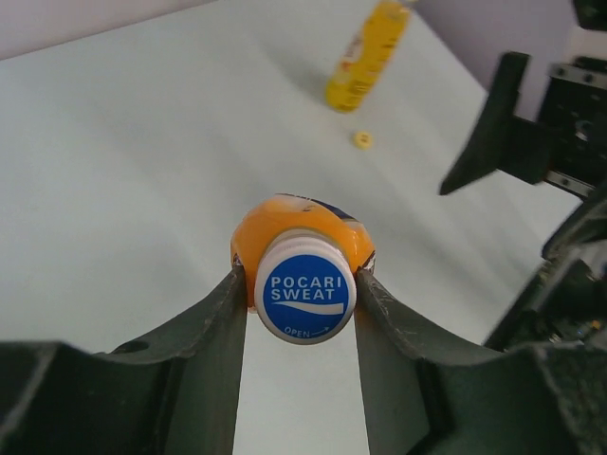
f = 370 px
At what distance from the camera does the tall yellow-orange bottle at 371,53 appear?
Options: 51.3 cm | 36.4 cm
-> 51.3 cm
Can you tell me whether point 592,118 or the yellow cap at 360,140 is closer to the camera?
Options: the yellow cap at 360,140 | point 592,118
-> point 592,118
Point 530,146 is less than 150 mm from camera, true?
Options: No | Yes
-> No
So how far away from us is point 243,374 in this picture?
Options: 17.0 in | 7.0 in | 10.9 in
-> 17.0 in
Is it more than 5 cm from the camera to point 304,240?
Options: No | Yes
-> Yes
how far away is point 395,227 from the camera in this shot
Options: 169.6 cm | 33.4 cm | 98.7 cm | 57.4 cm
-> 57.4 cm
